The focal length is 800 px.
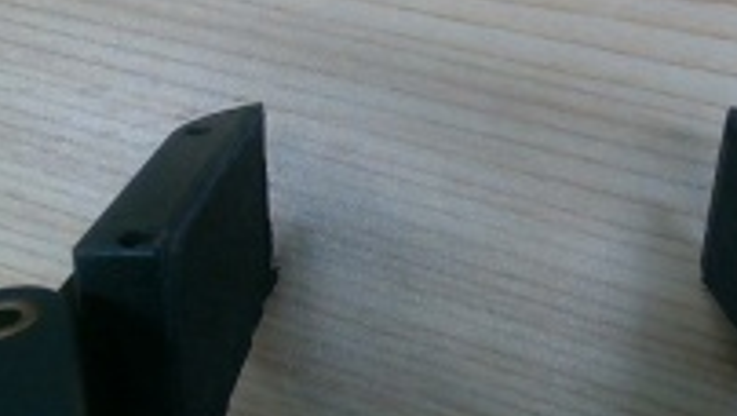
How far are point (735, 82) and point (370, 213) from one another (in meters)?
0.06

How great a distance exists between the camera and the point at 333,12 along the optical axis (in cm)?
12.8

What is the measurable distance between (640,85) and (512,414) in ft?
0.17

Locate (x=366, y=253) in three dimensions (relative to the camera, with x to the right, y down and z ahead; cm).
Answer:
(0.0, 0.6, 11.1)

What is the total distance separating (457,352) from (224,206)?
1.64 inches

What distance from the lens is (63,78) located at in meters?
0.13

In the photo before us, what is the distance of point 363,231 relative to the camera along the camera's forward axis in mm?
112

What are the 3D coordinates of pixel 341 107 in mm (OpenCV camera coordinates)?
(-4, -15, 120)

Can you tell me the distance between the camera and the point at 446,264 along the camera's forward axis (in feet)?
0.36

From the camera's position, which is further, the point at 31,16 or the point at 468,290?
the point at 31,16

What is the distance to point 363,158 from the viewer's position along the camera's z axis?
4.60 inches

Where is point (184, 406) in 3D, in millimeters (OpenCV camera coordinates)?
(-15, 16, 69)

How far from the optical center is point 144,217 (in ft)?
0.23

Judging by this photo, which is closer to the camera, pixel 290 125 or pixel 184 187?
pixel 184 187

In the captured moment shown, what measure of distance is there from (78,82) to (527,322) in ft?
0.25

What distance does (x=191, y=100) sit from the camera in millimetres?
123

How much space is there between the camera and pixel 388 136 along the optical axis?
11.8cm

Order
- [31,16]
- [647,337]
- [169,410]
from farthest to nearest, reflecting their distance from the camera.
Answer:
[31,16] → [647,337] → [169,410]

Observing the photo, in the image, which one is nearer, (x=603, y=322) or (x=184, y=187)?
(x=184, y=187)

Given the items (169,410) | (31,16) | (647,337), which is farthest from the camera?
(31,16)

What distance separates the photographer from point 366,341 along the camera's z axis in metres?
0.11
